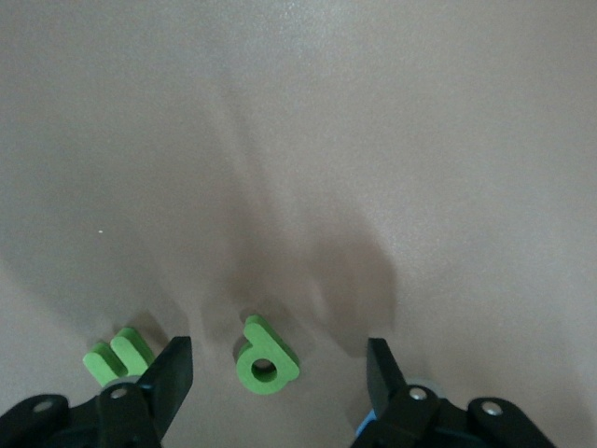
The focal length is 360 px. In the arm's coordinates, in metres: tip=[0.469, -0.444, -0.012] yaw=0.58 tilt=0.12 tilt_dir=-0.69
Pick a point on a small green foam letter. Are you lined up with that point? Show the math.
Small green foam letter: pixel (265, 359)
Spot straight below the gripper: (278, 364)
Error right in the image: about -0.006 m
Error up in the image: about 0.005 m
Image right, in the arm's axes = (cos(yaw), sin(yaw)) = (cos(0.58), sin(0.58)) = (0.836, 0.548)
Image up, in the arm's axes = (-sin(yaw), cos(yaw)) = (-0.548, 0.836)
Move = error right * image right + error up * image up = -0.006 * (0.836, 0.548) + 0.005 * (-0.548, 0.836) = (-0.008, 0.001) m
New position = tip + move = (0.469, -0.444) + (-0.008, 0.001) = (0.461, -0.443) m
Length of the move = sqrt((-0.008)^2 + 0.001^2) = 0.008 m
Lined up (within 0.02 m)? 0.008 < 0.02, so yes
